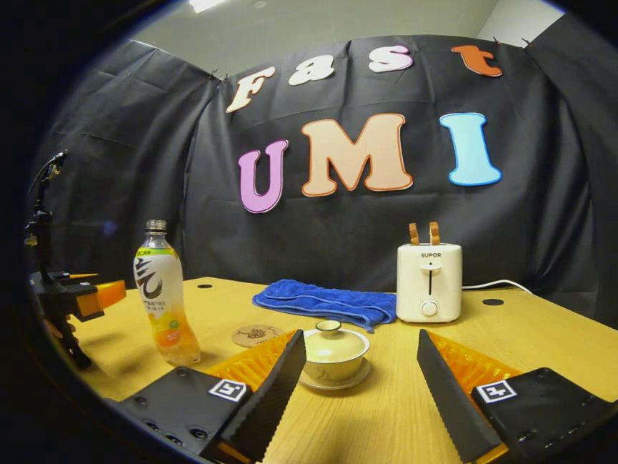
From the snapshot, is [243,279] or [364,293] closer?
[364,293]

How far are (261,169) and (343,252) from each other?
499 mm

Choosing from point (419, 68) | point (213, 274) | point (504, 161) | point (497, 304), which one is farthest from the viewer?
point (213, 274)

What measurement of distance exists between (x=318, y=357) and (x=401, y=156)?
70.3 cm

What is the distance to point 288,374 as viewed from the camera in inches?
4.00

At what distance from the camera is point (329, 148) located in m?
0.774

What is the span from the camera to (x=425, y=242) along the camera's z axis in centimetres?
63.4

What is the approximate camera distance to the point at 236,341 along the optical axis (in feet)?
1.152

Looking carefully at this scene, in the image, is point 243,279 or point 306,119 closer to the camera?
point 306,119

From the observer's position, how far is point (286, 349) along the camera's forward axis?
0.114 m

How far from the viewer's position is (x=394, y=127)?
682 millimetres

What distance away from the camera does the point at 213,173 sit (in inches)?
39.55

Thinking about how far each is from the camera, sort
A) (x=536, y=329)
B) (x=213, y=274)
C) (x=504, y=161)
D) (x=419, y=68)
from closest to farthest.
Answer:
1. (x=536, y=329)
2. (x=504, y=161)
3. (x=419, y=68)
4. (x=213, y=274)

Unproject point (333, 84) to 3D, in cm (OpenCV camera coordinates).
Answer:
(5.7, -71.0, 78.9)

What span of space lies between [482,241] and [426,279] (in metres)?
0.330

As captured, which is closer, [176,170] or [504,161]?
[504,161]

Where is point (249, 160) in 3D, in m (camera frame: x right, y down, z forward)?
(-0.268, -0.340, 0.923)

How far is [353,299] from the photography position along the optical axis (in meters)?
0.501

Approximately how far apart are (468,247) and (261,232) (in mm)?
740

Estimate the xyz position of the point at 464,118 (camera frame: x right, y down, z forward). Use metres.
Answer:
(0.508, -0.464, 0.566)

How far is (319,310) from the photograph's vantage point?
0.468 m

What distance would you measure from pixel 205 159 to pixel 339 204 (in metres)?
0.768

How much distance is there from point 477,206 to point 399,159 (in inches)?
12.23
